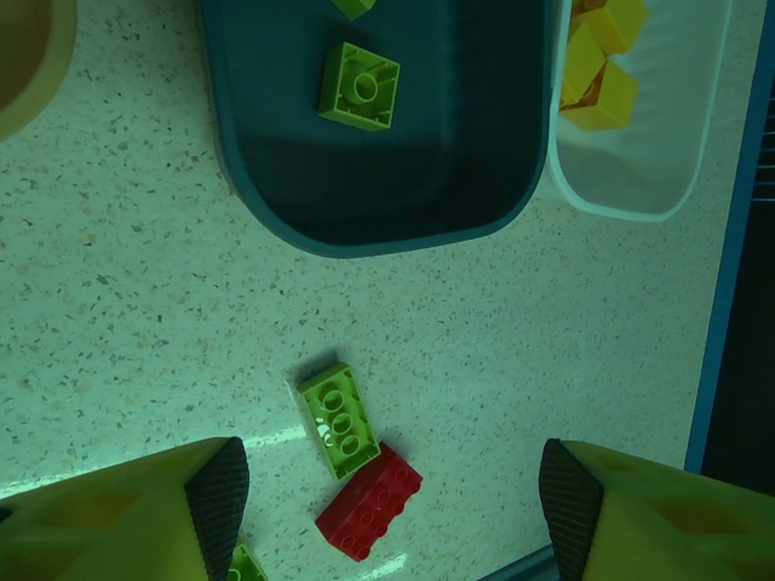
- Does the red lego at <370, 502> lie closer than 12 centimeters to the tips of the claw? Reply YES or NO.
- NO
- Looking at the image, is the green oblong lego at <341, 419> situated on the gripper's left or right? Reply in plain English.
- Left for the green oblong lego at <341, 419>.
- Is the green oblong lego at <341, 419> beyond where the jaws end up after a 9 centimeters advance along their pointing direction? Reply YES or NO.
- YES
